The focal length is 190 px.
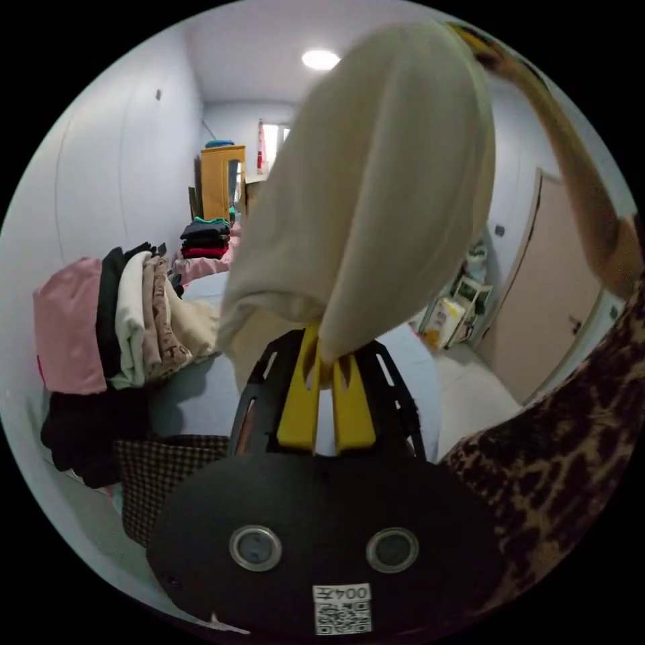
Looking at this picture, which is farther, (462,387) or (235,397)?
(462,387)

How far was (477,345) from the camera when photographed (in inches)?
85.24

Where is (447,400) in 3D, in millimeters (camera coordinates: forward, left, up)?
(1571, -1214, -712)

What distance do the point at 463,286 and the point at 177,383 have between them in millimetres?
2622

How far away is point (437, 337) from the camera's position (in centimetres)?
212.3

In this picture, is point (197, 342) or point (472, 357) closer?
point (197, 342)

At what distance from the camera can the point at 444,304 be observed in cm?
192.4

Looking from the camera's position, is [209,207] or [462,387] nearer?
[462,387]

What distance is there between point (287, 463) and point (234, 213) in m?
4.514

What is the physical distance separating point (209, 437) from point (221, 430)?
0.062m

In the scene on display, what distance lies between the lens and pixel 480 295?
68.45 inches

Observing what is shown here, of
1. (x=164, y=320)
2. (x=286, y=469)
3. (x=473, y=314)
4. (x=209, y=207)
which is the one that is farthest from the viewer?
(x=209, y=207)

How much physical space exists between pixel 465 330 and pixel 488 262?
0.901 metres

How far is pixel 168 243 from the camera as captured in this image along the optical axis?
1.418m

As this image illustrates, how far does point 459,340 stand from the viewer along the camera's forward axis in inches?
84.71

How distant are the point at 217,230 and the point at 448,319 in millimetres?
2647

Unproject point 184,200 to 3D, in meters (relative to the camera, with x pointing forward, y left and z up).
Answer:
(1.807, 1.908, 1.744)

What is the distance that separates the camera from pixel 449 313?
1.892 meters

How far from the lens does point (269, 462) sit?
4.8 centimetres

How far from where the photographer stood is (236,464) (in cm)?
4.7

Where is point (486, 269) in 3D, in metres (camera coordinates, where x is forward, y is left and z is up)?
(1.691, -1.910, 0.702)

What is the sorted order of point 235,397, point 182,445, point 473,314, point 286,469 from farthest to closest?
point 473,314 → point 235,397 → point 182,445 → point 286,469

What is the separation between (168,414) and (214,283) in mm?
855
